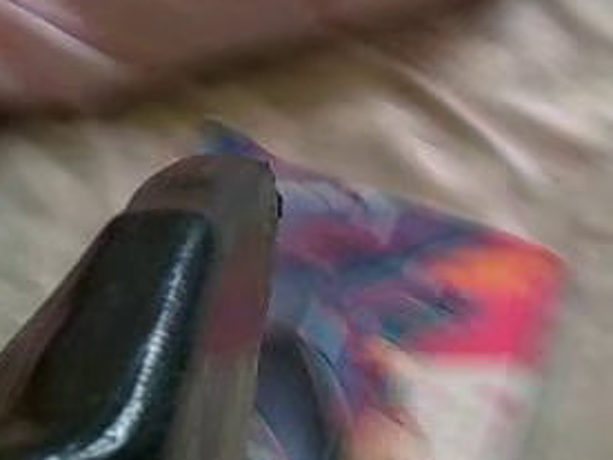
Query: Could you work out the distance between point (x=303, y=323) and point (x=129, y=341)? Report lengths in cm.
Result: 26.5cm
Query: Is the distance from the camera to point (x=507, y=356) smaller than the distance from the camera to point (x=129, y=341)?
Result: no
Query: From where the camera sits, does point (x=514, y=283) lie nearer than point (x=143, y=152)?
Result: yes
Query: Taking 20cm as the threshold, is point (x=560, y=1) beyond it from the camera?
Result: yes
